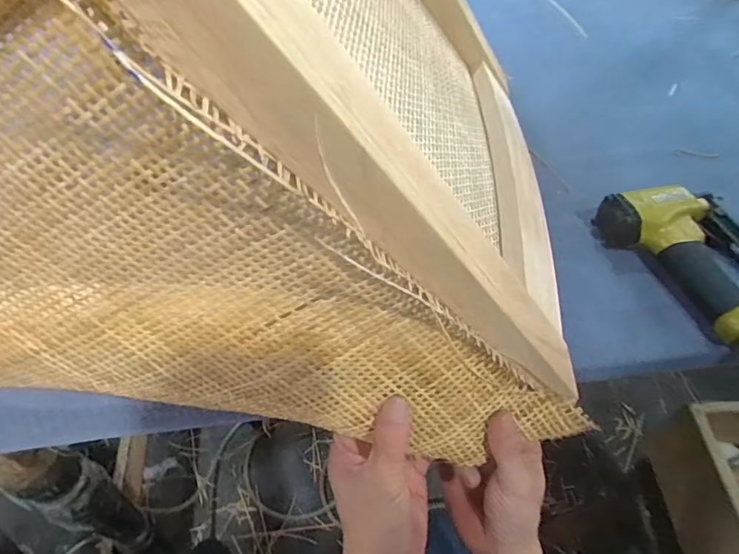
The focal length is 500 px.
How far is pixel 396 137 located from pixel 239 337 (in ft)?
0.487

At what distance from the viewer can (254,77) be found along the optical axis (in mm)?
185

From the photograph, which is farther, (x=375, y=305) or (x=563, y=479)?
(x=563, y=479)

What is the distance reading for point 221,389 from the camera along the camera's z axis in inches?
12.77

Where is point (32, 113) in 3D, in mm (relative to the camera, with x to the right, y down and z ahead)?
(-134, -65, 205)

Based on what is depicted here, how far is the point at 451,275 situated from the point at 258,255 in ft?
0.332

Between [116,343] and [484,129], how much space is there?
39.2 centimetres

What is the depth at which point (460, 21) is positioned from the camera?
22.32 inches

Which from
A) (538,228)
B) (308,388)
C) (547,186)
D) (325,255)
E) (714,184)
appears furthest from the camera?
(714,184)

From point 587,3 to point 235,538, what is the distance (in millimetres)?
1261

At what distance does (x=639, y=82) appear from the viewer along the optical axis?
0.774 meters

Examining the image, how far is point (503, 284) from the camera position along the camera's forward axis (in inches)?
11.86

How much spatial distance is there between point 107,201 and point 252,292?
0.270ft

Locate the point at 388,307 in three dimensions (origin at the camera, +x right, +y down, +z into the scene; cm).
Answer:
(1.1, 1.8, 28.9)

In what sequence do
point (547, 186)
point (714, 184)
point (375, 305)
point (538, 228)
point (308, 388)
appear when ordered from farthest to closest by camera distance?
point (714, 184)
point (547, 186)
point (538, 228)
point (308, 388)
point (375, 305)

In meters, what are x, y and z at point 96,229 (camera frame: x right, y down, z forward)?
(-0.132, -0.023, 0.248)

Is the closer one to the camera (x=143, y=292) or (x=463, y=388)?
(x=143, y=292)

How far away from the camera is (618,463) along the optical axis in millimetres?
1099

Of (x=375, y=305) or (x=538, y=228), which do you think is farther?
(x=538, y=228)

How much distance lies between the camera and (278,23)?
0.181 meters

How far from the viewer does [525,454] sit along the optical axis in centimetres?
36.2

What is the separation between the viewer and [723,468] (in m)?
0.552

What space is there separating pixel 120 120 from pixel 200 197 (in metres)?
0.044
